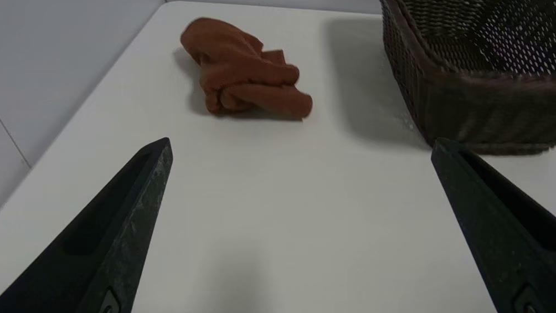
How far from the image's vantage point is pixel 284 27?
21.53 inches

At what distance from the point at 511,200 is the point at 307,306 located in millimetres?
186

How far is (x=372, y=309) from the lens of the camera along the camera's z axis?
0.813ft

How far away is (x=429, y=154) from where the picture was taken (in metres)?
0.358

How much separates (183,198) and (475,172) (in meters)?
0.249

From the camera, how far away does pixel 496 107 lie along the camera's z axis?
29.3 centimetres

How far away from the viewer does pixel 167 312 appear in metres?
0.240

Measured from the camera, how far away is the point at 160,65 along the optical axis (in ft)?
1.491

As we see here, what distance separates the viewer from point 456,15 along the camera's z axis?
1.673 feet

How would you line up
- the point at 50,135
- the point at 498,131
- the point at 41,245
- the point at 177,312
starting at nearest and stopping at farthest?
the point at 177,312 < the point at 41,245 < the point at 498,131 < the point at 50,135

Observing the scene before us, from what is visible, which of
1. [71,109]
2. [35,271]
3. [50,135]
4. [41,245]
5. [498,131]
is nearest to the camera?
[35,271]

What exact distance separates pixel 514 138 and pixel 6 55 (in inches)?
17.90

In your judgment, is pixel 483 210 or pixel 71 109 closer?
pixel 483 210

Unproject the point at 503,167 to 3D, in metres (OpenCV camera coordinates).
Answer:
(0.219, 0.010, 0.350)

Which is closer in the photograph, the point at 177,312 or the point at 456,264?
the point at 177,312

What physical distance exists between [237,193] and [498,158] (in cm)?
25.8

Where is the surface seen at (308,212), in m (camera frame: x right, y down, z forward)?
(0.025, 0.047, 0.303)

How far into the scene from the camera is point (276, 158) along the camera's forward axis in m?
0.346

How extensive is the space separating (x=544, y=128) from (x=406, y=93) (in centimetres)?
13.3

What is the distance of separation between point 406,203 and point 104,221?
27.7cm

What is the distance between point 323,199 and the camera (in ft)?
1.029

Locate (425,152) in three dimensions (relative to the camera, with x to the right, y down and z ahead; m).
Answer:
(0.148, -0.005, 0.361)

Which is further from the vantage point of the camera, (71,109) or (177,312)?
(71,109)
